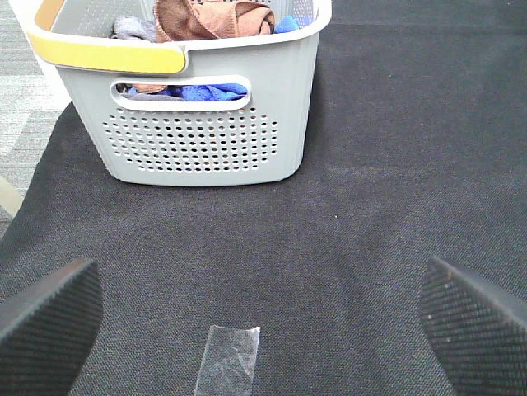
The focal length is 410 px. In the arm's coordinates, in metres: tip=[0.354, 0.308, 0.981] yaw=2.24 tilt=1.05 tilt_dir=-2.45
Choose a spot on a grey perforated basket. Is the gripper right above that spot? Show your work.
Grey perforated basket: pixel (198, 140)
Where the gripper would land: below the image
Error right in the image ~ -0.067 m
Error up in the image ~ 0.238 m
Image right, in the arm's axes = (cos(yaw), sin(yaw)) = (cos(2.24), sin(2.24)) = (-0.620, 0.784)
Image up, in the arm's axes = (-sin(yaw), cos(yaw)) = (-0.784, -0.620)
Move = error right * image right + error up * image up = -0.067 * (-0.620, 0.784) + 0.238 * (-0.784, -0.620) = (-0.145, -0.200) m
Target = tip + move = (0.354, 0.308) + (-0.145, -0.200) = (0.209, 0.108) m
Distance to move = sqrt((-0.145)**2 + (-0.200)**2) = 0.247 m
Lined up (within 0.02 m)? 0.247 >= 0.02, so no
